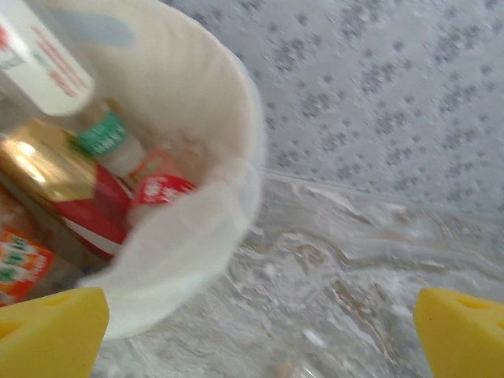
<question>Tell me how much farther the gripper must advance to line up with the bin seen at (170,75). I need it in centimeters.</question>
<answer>24.3 centimeters or so.</answer>
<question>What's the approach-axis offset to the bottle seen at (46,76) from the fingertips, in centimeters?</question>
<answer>Close to 15.9 centimeters.</answer>
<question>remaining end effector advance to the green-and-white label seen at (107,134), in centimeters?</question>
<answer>It's 19.5 centimeters.</answer>
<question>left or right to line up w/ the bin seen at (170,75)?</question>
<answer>That's left.</answer>
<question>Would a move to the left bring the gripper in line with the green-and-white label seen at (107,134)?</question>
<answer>Yes</answer>
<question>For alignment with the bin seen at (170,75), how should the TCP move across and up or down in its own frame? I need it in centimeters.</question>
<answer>Move the gripper 8.6 centimeters left and 4.3 centimeters up.</answer>
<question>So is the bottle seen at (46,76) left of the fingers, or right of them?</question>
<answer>Left for the bottle seen at (46,76).</answer>
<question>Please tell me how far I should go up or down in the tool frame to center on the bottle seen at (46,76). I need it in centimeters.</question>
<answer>It's 5.0 centimeters up in the gripper's frame.</answer>
